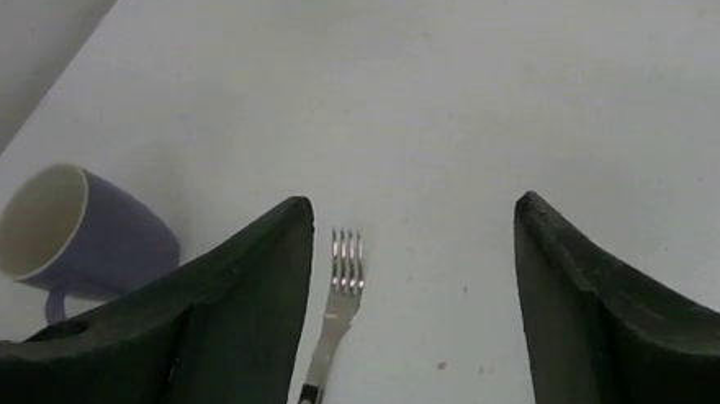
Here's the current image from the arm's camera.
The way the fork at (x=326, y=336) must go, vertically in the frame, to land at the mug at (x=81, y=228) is up.
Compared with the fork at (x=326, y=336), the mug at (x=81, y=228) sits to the left in the photo.
